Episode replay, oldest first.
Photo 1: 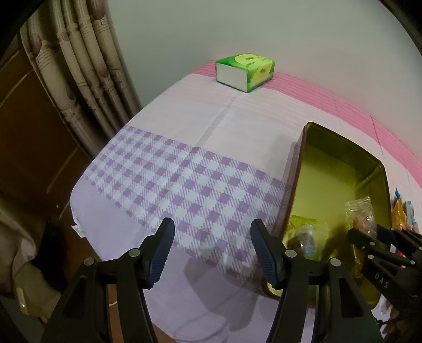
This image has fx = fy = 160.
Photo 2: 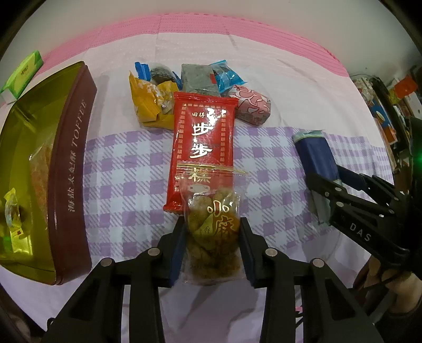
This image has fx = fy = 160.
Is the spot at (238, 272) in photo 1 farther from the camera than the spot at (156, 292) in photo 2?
yep
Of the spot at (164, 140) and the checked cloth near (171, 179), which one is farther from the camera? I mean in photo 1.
the spot at (164, 140)
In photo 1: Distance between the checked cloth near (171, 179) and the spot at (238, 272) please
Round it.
~15 centimetres
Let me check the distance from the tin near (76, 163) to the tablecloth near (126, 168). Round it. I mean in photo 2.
~5 centimetres
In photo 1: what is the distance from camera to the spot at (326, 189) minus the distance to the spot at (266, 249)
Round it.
~12 centimetres
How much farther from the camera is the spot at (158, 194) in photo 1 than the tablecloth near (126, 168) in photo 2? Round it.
8 centimetres
